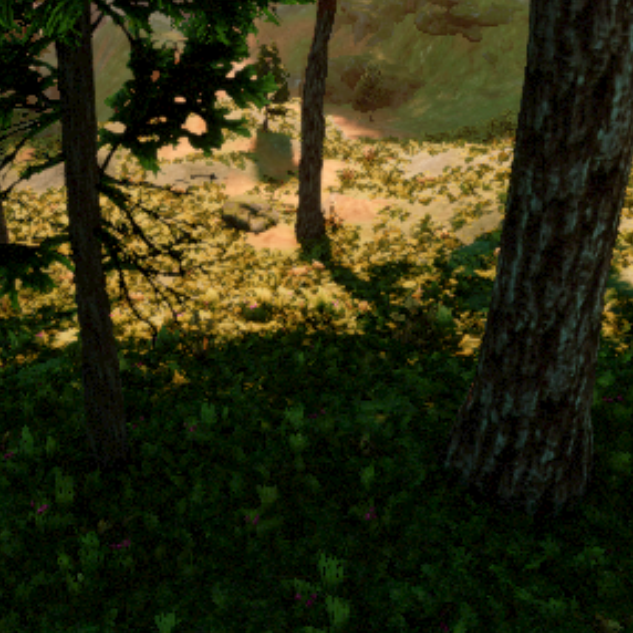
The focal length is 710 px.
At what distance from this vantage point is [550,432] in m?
6.93

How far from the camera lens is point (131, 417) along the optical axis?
31.8 ft

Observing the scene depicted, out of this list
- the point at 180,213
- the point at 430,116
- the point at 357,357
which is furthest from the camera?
the point at 430,116

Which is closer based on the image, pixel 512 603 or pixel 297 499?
pixel 512 603

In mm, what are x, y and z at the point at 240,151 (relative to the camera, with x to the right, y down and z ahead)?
(-2943, -6351, 26133)

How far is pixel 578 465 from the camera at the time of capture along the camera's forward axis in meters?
7.19

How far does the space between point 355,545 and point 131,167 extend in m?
22.0

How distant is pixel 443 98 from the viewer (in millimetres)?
41721

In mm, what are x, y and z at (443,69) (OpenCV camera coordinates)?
(7804, -15399, 42754)

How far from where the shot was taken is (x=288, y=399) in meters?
9.35

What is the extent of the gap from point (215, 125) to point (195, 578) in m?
4.39

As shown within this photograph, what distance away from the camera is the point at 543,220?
234 inches

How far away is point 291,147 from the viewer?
27623 mm

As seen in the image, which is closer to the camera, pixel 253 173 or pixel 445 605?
pixel 445 605

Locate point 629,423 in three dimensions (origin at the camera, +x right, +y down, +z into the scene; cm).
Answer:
(324, 100, 836)

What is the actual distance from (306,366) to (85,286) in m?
3.84

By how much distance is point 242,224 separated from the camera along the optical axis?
2036 cm

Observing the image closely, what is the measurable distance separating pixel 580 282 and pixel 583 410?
1330 millimetres

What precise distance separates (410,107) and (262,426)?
37.2 metres

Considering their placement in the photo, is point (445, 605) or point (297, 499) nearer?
point (445, 605)

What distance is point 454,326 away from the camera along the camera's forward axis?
1200 cm

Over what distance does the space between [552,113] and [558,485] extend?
3465 mm

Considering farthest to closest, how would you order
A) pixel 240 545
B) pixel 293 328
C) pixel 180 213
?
1. pixel 180 213
2. pixel 293 328
3. pixel 240 545
